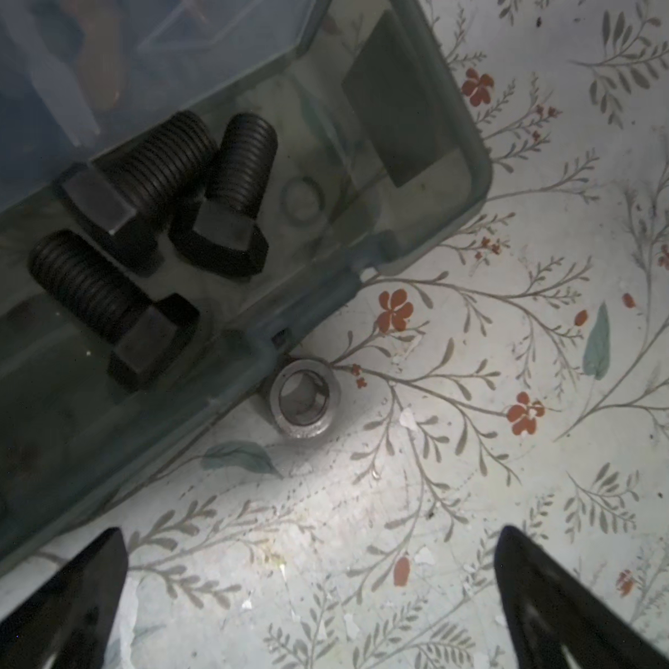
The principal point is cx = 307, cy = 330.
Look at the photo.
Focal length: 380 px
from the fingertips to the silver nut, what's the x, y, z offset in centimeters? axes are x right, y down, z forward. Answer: (-0.1, -3.0, 3.6)
